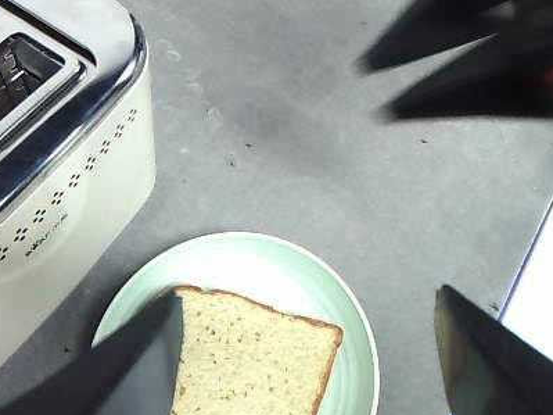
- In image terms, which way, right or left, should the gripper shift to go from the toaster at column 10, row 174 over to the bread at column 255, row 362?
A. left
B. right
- B.
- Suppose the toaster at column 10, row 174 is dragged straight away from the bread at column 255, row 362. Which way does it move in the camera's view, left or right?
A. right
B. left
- B.
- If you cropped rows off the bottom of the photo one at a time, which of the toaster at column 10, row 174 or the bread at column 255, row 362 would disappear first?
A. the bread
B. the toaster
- A.
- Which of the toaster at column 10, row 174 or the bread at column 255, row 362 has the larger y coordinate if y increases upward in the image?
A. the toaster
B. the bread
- A.
